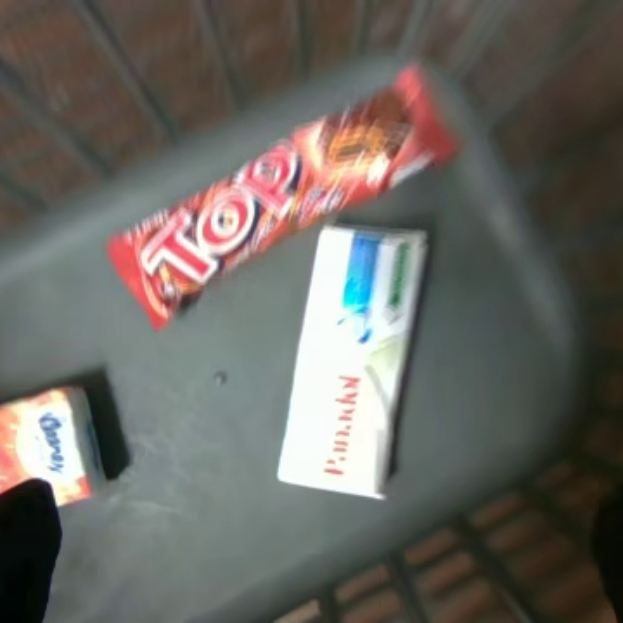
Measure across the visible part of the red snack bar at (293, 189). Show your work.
Physical size ≈ 17.5 cm
Edges: (130, 286), (434, 106)
Size in pixels = √((434 - 130)² + (286 - 106)²) = 353 px
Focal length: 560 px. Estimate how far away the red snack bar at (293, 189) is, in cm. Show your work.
Distance from the camera = focal length × physical size / size in pixels = 560 × 17.5 / 353 = 27.8 cm
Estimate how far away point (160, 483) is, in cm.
28.2
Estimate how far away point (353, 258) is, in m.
0.266
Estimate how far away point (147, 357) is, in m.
0.285
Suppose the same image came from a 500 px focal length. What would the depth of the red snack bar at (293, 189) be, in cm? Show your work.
Distance from the camera = focal length × physical size / size in pixels = 500 × 17.5 / 353 = 24.8 cm
